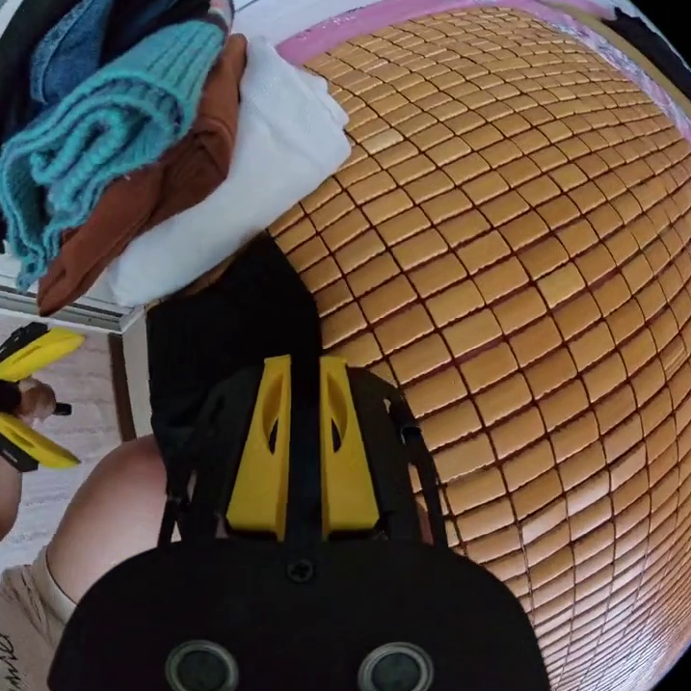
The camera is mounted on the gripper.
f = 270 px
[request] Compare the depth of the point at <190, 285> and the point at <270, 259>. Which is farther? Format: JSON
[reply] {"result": "point at <190, 285>"}
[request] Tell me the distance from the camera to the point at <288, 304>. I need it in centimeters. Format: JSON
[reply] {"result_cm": 20.5}
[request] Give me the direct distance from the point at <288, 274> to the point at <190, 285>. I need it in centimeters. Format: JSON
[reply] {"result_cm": 12.1}
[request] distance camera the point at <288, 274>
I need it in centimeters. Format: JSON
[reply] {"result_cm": 21.0}
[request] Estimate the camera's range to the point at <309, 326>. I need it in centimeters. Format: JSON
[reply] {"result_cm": 19.9}
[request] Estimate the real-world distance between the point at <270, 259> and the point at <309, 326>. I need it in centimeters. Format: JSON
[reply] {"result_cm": 7.0}
